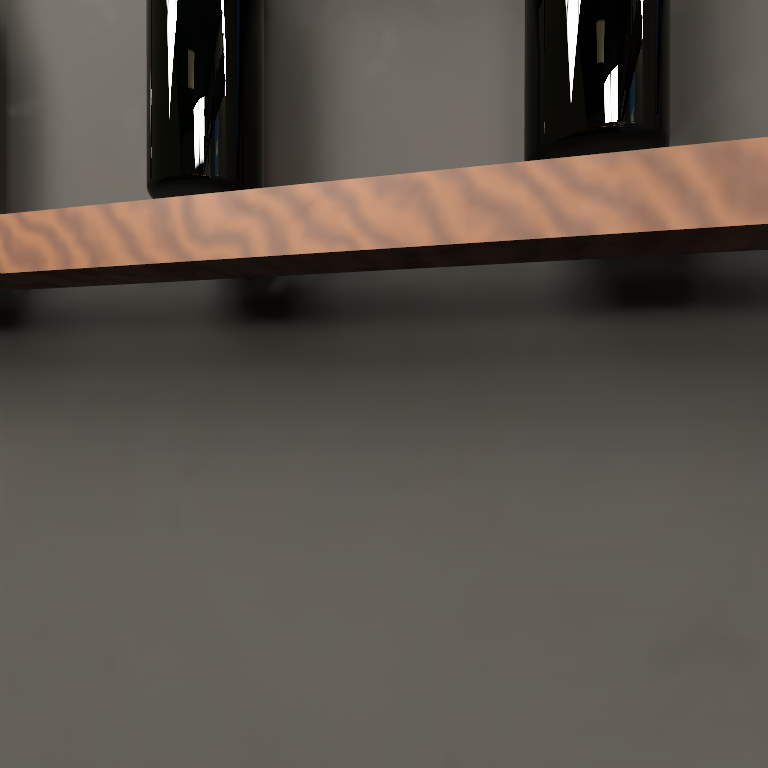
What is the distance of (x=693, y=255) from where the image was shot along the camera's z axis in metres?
0.299

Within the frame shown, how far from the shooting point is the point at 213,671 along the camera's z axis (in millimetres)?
379

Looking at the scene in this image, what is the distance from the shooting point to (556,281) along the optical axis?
0.318 metres

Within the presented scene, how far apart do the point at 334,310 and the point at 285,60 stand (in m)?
0.195

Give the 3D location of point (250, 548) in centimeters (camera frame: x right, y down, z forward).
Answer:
(-10.3, 12.7, 37.1)

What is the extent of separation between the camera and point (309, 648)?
0.360 meters

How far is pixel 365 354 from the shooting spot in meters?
0.349

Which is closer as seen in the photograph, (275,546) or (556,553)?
(556,553)

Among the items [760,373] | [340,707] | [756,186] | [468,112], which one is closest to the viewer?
[756,186]

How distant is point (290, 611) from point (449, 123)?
374 mm

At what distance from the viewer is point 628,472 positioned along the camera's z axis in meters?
0.309

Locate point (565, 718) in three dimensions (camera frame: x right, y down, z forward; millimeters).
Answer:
(120, 222, 318)

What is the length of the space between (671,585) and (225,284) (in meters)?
0.376

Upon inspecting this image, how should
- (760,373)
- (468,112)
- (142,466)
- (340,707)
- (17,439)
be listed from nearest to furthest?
(760,373) < (468,112) < (340,707) < (142,466) < (17,439)

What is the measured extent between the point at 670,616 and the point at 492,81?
37.1 cm

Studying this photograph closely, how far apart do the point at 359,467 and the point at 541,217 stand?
20.5 centimetres

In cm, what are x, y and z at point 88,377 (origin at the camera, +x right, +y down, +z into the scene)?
(-25.0, -0.5, 40.5)

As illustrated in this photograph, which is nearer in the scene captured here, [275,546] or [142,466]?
[275,546]

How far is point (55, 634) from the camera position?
1.360 ft

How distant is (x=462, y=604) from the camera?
33.3cm

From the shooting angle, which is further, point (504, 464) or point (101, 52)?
point (101, 52)

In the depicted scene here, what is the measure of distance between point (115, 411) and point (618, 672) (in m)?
0.420

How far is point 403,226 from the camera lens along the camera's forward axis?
0.856ft
